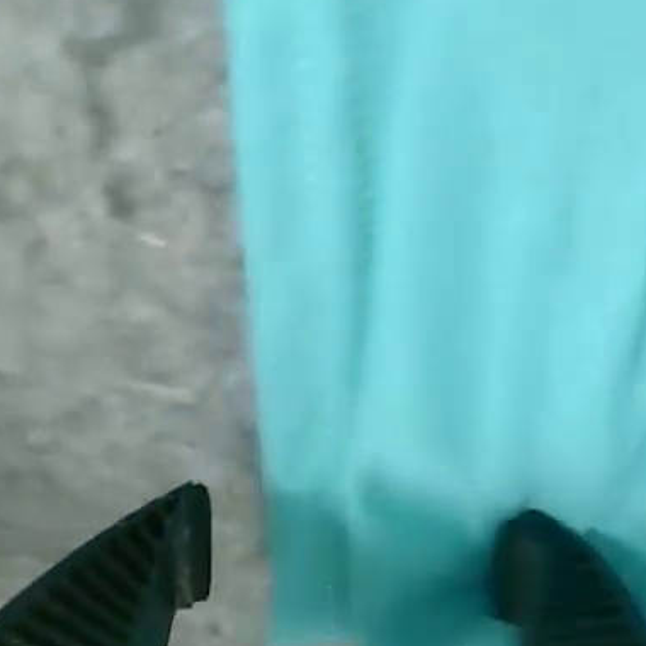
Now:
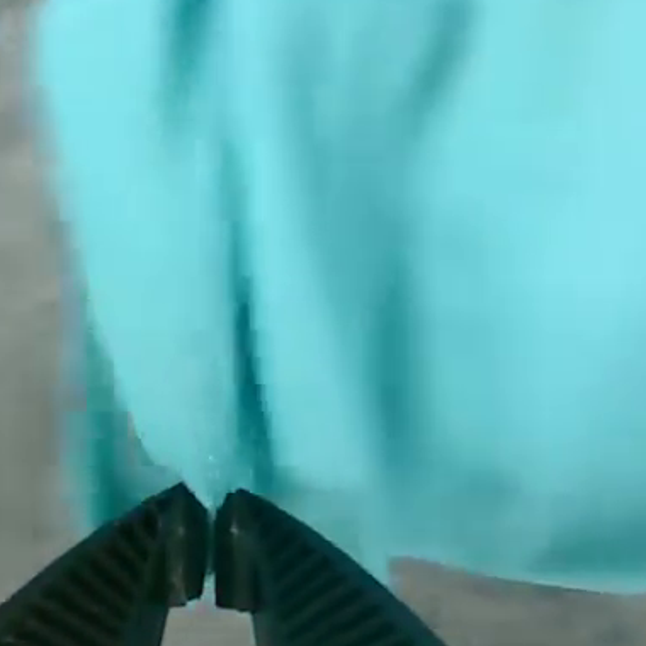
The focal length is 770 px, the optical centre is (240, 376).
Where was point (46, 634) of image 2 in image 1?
on the gripper
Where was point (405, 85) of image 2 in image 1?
out of view
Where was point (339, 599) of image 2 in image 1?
on the gripper
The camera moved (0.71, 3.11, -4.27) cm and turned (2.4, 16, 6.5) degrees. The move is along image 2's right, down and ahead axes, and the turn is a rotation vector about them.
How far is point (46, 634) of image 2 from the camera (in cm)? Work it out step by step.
In image 1: it moves with the camera, so can't triangulate
Estimated depth ≈ 9.4 cm
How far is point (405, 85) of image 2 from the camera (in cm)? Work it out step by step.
In image 1: out of view, so can't triangulate
Estimated depth ≈ 12.0 cm
